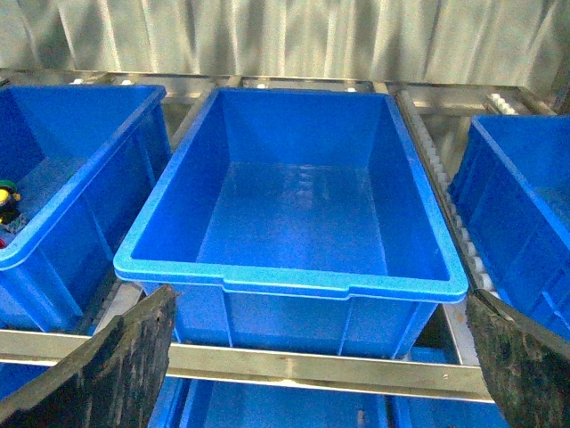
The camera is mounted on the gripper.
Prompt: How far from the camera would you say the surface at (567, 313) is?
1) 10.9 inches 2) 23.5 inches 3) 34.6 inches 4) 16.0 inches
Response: 4

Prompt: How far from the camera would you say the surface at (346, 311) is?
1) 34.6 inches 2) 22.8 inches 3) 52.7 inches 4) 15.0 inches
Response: 4

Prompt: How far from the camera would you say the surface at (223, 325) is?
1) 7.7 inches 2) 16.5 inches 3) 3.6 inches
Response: 2

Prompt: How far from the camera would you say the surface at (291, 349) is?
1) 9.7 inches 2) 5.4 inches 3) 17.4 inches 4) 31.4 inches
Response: 3

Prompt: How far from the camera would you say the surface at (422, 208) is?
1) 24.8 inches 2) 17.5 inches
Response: 2

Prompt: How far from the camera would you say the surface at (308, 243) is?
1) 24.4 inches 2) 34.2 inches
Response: 1

